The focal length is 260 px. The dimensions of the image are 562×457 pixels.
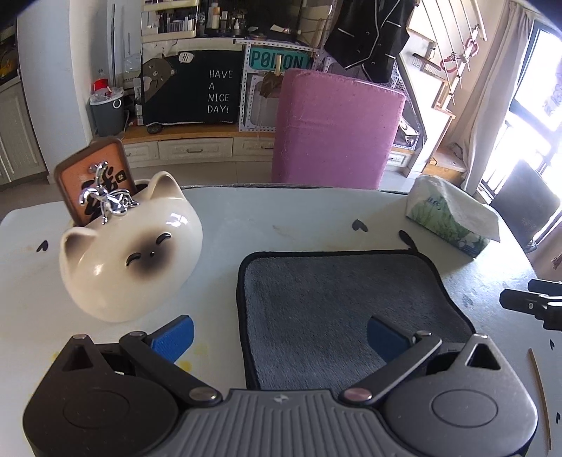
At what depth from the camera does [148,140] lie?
1380mm

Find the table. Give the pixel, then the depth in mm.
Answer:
(281, 225), 376 mm

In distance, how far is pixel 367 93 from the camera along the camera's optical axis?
1182 millimetres

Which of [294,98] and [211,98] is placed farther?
[211,98]

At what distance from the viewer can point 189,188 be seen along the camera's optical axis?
15.51 inches

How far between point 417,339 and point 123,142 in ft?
5.880

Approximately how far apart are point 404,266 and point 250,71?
1.371m

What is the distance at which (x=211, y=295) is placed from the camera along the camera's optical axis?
29.2cm

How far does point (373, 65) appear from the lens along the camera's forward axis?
115.0 centimetres

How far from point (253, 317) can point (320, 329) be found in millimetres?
73

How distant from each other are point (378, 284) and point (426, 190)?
206 millimetres

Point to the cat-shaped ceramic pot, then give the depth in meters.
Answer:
[133,253], 0.209 meters

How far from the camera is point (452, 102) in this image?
145.9 cm

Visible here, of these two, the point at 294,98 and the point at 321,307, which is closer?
the point at 321,307

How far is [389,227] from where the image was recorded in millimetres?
413

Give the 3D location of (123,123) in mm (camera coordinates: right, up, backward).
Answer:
(-1036, 875, -1350)

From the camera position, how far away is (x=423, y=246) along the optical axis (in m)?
0.403

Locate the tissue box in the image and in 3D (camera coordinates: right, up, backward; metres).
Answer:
(450, 221), at (0.295, 0.060, -0.382)

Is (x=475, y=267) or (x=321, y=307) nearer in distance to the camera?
(x=321, y=307)

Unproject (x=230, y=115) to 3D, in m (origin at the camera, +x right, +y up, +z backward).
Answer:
(-0.304, 0.874, -1.442)
